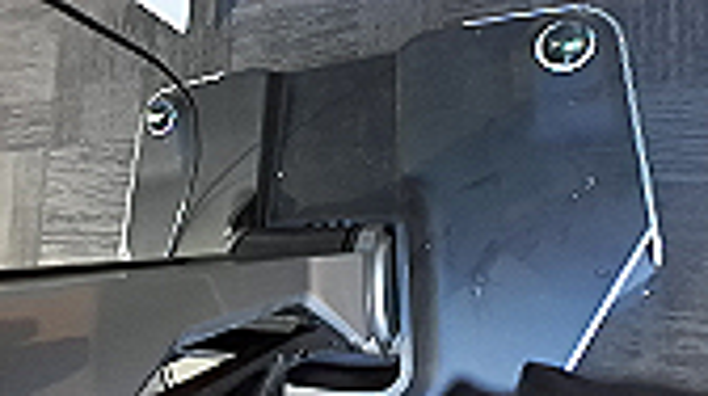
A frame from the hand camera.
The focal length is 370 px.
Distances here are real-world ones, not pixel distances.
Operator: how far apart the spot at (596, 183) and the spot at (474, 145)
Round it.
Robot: 12 cm
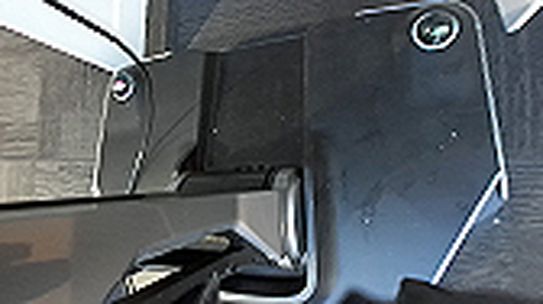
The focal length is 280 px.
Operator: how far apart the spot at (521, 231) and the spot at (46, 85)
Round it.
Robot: 142 cm
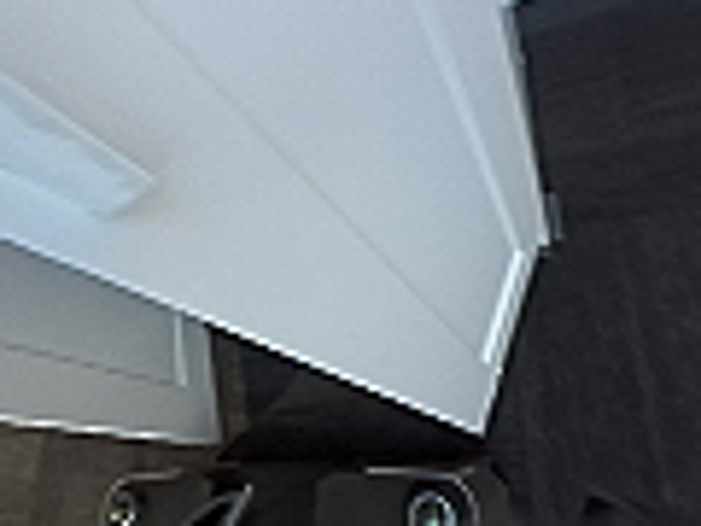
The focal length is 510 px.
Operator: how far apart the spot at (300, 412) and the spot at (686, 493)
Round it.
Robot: 71 cm
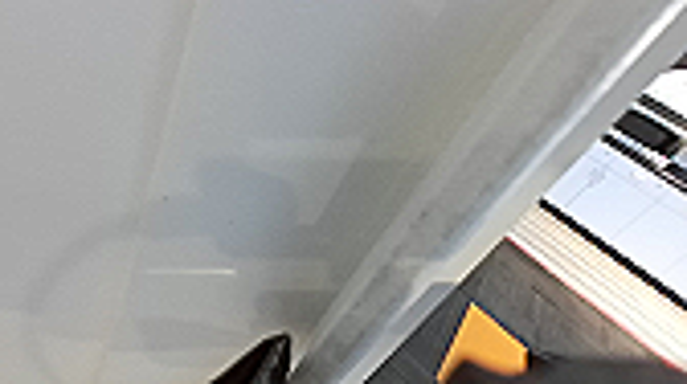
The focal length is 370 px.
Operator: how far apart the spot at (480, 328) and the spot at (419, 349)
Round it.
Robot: 35 cm
